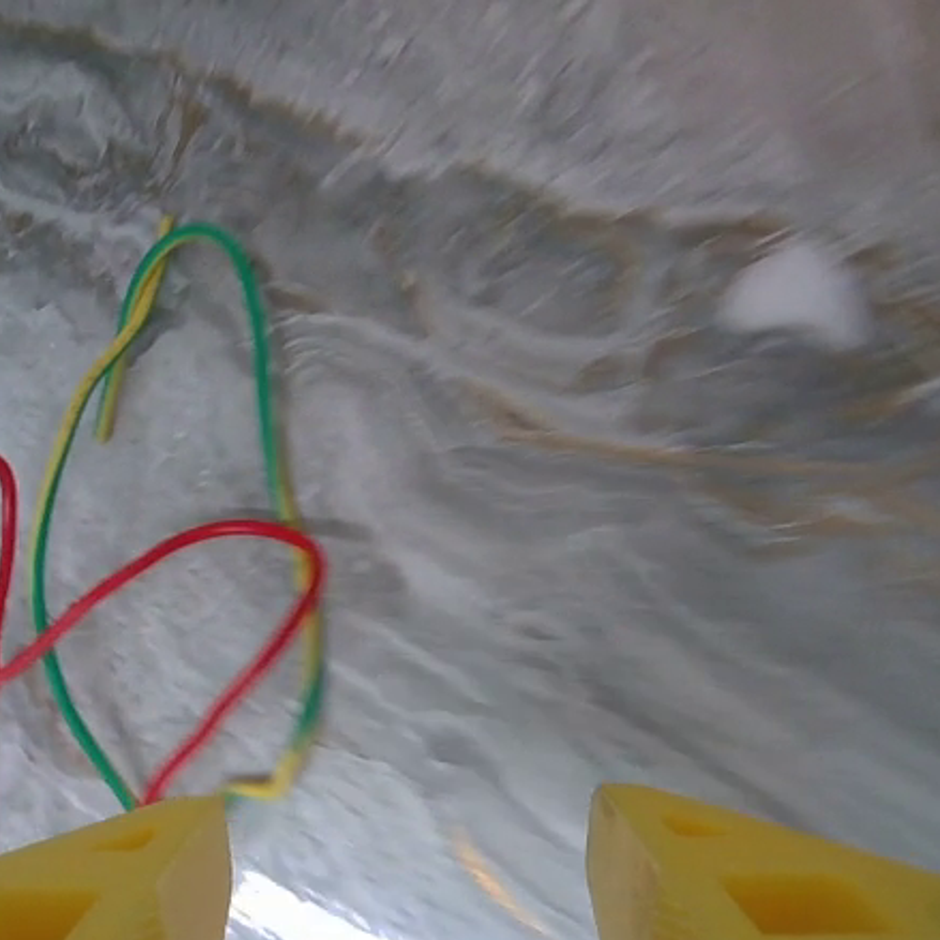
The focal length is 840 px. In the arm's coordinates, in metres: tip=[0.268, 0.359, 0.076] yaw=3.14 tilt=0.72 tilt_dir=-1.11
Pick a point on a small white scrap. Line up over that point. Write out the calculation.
Small white scrap: pixel (804, 290)
Spot straight below the gripper: (525, 773)
Offset right in the picture ~ 0.052 m
Offset up in the picture ~ 0.079 m
Picture right, in the arm's axes = (cos(yaw), sin(yaw)) = (cos(3.14), sin(3.14)) = (-1.000, 0.002)
Picture up, in the arm's axes = (-sin(yaw), cos(yaw)) = (-0.002, -1.000)
Move = offset right * picture right + offset up * picture up = 0.052 * (-1.000, 0.002) + 0.079 * (-0.002, -1.000) = (-0.052, -0.079) m
Target = tip + move = (0.268, 0.359) + (-0.052, -0.079) = (0.216, 0.280) m
Distance to move = sqrt((-0.052)**2 + (-0.079)**2) = 0.095 m
Lined up before the move (within 0.02 m)? 0.095 >= 0.02, so no
